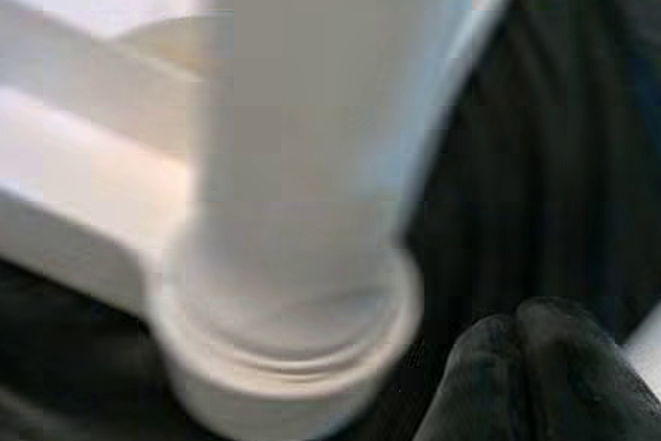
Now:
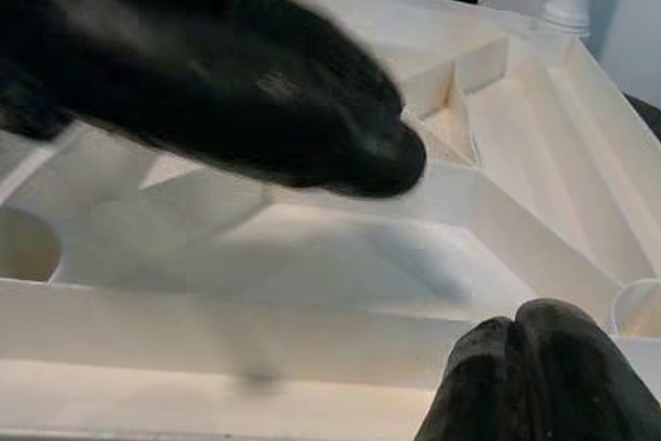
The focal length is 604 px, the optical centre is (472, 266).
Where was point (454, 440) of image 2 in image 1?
on the gripper
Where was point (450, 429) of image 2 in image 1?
on the gripper
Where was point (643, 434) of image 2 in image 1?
on the gripper
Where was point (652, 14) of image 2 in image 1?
out of view
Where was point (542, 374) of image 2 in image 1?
on the gripper
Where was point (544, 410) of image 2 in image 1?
on the gripper
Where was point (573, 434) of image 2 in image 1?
on the gripper
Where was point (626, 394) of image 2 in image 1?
on the gripper
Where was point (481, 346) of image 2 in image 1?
on the gripper
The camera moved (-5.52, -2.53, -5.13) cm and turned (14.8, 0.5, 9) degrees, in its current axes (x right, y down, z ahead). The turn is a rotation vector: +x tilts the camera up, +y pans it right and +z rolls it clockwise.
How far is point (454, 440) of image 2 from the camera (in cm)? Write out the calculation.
In image 1: it moves with the camera, so can't triangulate
Depth by eye: about 6.3 cm
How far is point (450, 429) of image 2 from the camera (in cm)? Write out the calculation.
In image 1: it moves with the camera, so can't triangulate
Depth by eye: about 6.4 cm
